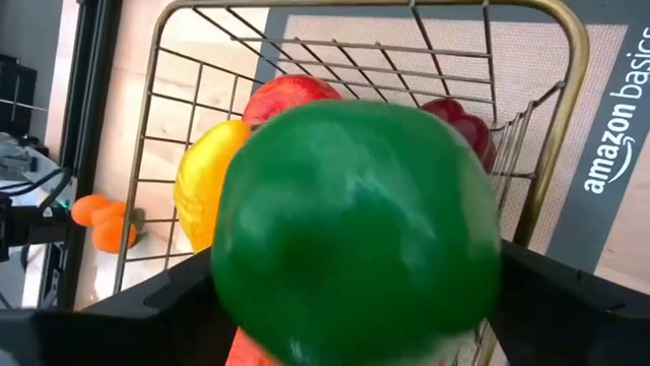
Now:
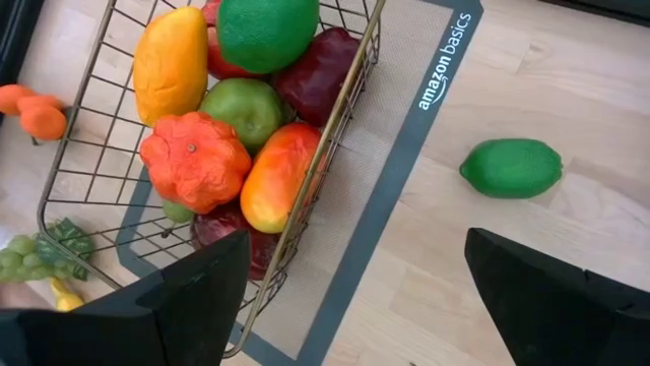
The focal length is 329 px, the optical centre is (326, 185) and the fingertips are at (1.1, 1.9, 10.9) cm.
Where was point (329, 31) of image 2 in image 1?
[430, 107]
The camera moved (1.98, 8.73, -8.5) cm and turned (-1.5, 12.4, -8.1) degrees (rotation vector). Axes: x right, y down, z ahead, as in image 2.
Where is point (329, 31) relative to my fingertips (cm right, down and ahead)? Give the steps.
Same point in image 1: (430, 107)
Lens distortion: small
With the camera's turn undone = (430, 107) rotated by (1.5, -12.4, 8.1) degrees = (366, 112)
Parallax in y = 112 - 31 = 81 px
Pixels from centre = 112 - 185 = -73 px
Depth = (focal length × move down - pixels from centre × move ahead) / parallax = (329 × 8.73 - (-73) × (-8.5)) / 81 = (2872.17 - 620.5) / 81 = 2251.67 / 81 = 27.8 cm
Right of the camera = (x - centre x) × depth / focal length = (329 - 326) × 27.8 / 329 = 0.3 cm
Down from the camera = (y - centre y) × depth / focal length = (31 - 185) × 27.8 / 329 = -13.0 cm
Offset = (right, down, depth) - fingertips = (0.3, -13.0, 27.8) - (1.1, 1.9, 10.9) = (-0.8, -14.9, 16.9) cm
Would the fingertips close on that exact spot? no
